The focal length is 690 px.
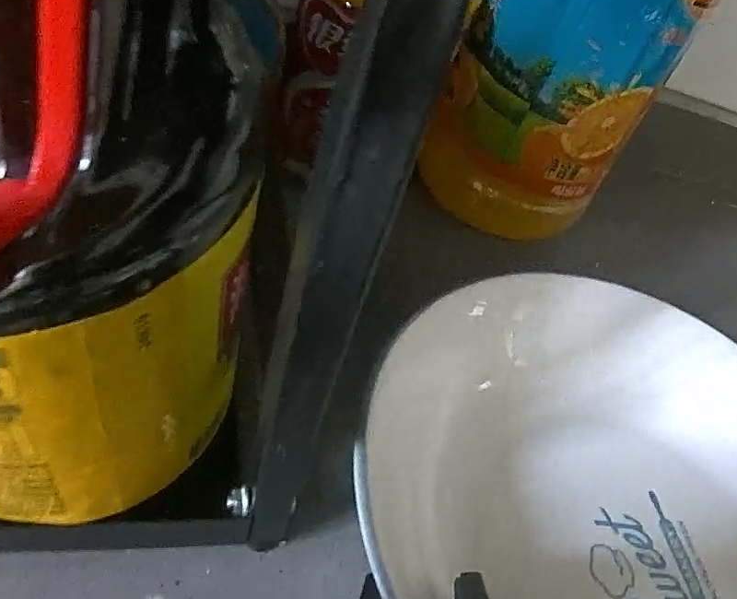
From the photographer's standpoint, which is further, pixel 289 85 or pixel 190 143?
pixel 289 85

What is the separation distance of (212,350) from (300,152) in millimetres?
142

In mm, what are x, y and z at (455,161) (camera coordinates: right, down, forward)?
(34, -55, 267)

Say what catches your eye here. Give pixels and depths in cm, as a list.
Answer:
- black-framed rack (343, 180): 8.3 cm

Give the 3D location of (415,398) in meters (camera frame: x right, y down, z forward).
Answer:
(0.012, 0.026, 0.179)

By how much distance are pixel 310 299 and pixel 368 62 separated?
0.04 metres

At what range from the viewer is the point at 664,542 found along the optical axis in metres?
0.18

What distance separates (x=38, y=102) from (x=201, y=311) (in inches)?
1.92

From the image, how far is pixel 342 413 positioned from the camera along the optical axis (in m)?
0.21

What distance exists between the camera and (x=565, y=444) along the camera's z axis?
200 mm

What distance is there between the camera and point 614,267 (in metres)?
0.30

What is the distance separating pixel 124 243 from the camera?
0.10 m

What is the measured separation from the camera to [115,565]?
6.55 inches

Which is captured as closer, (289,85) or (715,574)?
(715,574)

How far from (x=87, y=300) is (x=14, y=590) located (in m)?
0.11

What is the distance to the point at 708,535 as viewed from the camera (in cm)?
18.8

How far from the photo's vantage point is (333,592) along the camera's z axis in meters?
0.18

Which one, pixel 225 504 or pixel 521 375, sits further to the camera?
pixel 521 375
